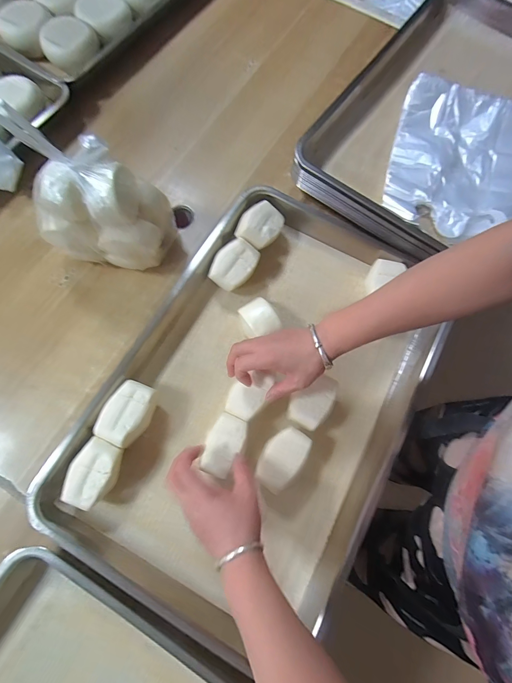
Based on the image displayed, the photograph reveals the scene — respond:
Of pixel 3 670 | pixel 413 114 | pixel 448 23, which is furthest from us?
pixel 448 23

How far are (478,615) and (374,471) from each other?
0.904 feet

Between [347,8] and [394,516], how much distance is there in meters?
1.182

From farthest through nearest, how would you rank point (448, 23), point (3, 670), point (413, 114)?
point (448, 23) → point (413, 114) → point (3, 670)

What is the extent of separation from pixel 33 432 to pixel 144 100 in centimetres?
68.8

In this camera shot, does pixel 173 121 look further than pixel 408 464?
Yes

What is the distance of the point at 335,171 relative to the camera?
1.939ft

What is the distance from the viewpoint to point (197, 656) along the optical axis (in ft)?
1.229

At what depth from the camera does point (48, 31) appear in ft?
2.071

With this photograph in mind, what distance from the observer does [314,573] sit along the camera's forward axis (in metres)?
0.428

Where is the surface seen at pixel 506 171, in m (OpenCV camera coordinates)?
(0.449, -0.306, 0.588)

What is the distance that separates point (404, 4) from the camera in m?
0.891

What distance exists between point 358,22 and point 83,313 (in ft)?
2.919

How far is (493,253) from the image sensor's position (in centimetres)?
30.5

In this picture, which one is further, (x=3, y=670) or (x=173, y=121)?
(x=173, y=121)

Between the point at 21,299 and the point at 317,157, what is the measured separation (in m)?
0.563

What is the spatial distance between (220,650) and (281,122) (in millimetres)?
863

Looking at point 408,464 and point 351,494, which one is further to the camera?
point 408,464

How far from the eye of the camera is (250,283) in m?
0.566

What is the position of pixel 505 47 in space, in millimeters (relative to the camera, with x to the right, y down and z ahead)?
(516, -607, 676)

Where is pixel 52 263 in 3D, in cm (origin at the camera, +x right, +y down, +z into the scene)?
(-35.0, -13.4, 56.3)

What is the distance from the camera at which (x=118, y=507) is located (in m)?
0.449

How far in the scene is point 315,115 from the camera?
687 mm
